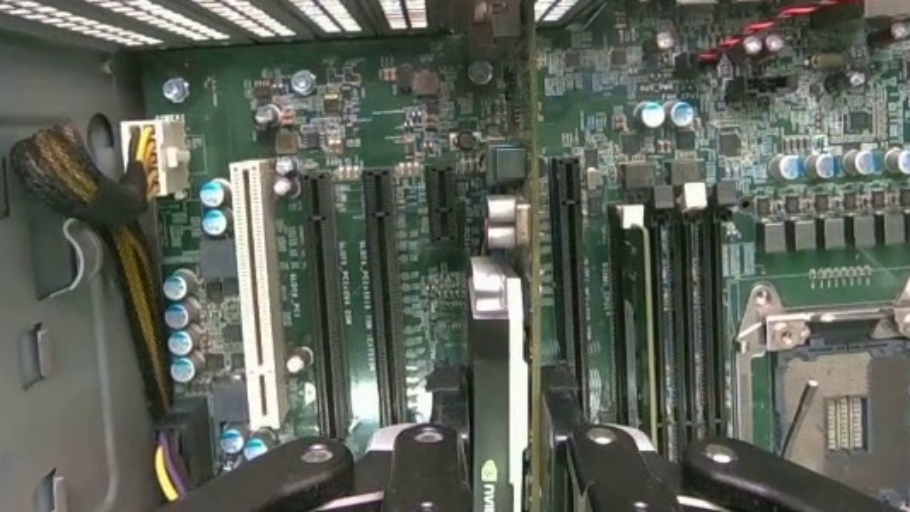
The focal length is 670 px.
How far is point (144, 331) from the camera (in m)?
0.214
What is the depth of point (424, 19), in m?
0.196
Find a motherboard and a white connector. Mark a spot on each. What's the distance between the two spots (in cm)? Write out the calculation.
Motherboard: pixel (748, 241), depth ~ 23.1 cm
White connector: pixel (251, 176), depth ~ 21.0 cm
Gap in the image plane ~ 16.6 cm
Depth gap = 23.1 - 21.0 = 2.1 cm
Distance = sqrt(gap in the image plane**2 + depth gap**2) = sqrt(16.6**2 + 2.1**2) = 16.7 cm
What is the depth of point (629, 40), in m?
0.227
